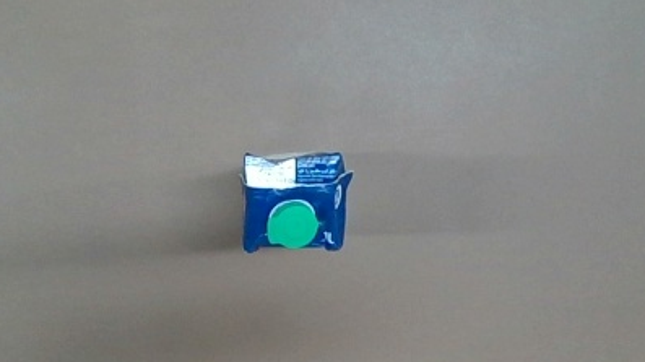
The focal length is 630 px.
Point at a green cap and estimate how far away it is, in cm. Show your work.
Pixel: (291, 219)
Opposite edges: (268, 224), (317, 224)
Span in pixels = 317 - 268 = 49 px
Real span: about 3.3 cm
Depth = focal length * real span / span in pixels = 630 * 3.3 / 49 = 42.4 cm
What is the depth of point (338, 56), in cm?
60.3
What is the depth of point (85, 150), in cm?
61.9
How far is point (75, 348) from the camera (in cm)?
65.5
